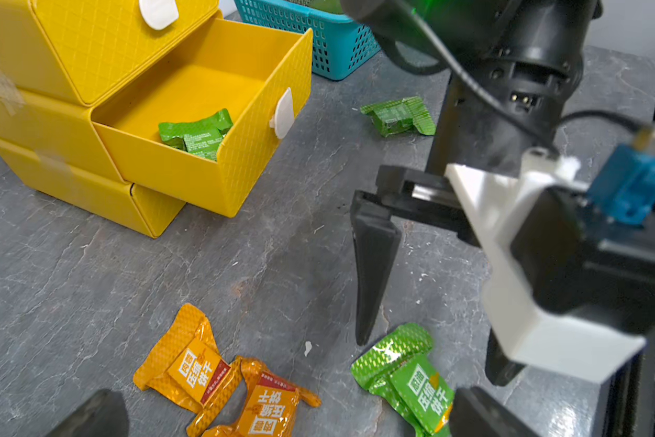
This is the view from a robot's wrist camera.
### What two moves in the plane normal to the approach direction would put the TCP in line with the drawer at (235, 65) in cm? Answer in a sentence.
To line the gripper up with the drawer at (235, 65), it should move 5.8 cm left and 3.8 cm up.

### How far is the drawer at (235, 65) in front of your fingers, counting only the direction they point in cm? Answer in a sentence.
The remaining forward travel before the fingers are even with the drawer at (235, 65) is 36.1 cm.

